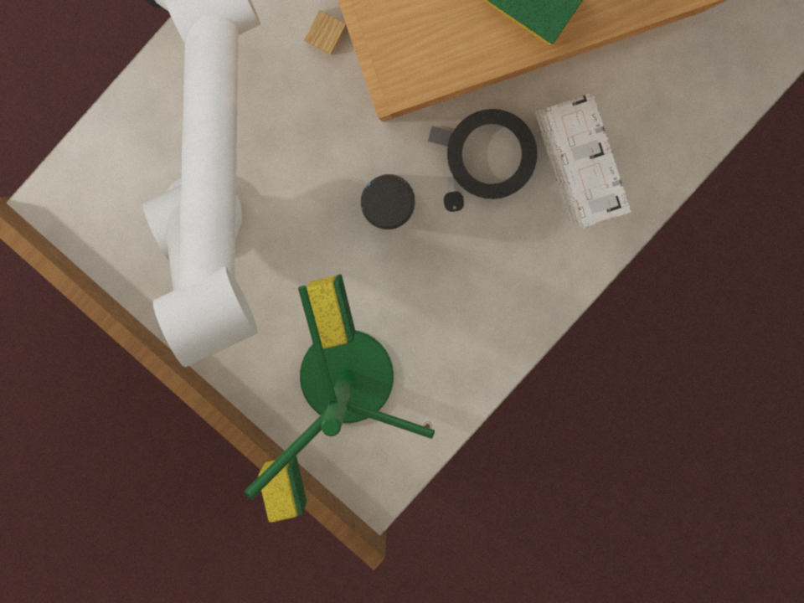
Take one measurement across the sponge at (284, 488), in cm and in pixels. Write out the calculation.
Physical size ≈ 4.9 cm
Edge pixels: (262, 494), (302, 484)
Apparent size = sqrt((302 - 262)^2 + (494 - 484)^2) = 41 px
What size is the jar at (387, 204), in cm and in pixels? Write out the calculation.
Physical size ≈ 6.6 cm
Edge pixels: (387, 174), (387, 229)
Apparent size = 229 - 174 = 55 px
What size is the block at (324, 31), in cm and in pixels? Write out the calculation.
Physical size ≈ 4.2 cm
Edge pixels: (317, 47), (332, 18)
Apparent size = sqrt((332 - 317)^2 + (47 - 18)^2) = 33 px
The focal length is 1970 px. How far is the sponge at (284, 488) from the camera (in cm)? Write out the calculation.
Depth = focal length * physical size / apparent size = 1970 * 4.9 / 41 = 235.4 cm
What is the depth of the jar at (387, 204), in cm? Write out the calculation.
Depth = focal length * physical size / apparent size = 1970 * 6.6 / 55 = 236.4 cm
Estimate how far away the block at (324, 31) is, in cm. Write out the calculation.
Depth = focal length * physical size / apparent size = 1970 * 4.2 / 33 = 250.7 cm
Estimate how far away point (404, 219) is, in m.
2.380
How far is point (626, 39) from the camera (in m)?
2.491
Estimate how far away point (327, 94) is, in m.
2.499
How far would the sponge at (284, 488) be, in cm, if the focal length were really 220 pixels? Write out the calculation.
Depth = focal length * physical size / apparent size = 220 * 4.9 / 41 = 26.3 cm
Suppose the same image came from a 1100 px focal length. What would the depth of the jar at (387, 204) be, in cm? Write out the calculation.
Depth = focal length * physical size / apparent size = 1100 * 6.6 / 55 = 132.0 cm
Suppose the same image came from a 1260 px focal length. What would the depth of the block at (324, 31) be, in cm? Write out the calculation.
Depth = focal length * physical size / apparent size = 1260 * 4.2 / 33 = 160.4 cm
